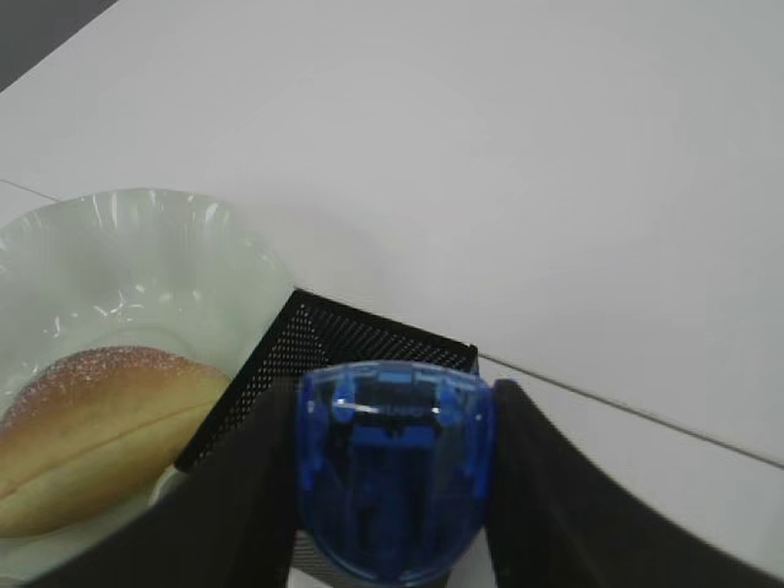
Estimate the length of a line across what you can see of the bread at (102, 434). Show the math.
Actual size ≈ 6.9 cm
Edge pixels: (64, 358), (133, 495)
Size in pixels = √((133 - 64)² + (495 - 358)²) = 153 px
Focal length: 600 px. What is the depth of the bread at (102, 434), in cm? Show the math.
Depth = focal length × actual size / size in pixels = 600 × 6.9 / 153 = 27.1 cm
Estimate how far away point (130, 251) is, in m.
0.361
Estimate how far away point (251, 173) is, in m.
0.433
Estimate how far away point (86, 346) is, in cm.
35.6
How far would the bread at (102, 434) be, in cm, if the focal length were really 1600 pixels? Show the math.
Depth = focal length × actual size / size in pixels = 1600 × 6.9 / 153 = 72.2 cm
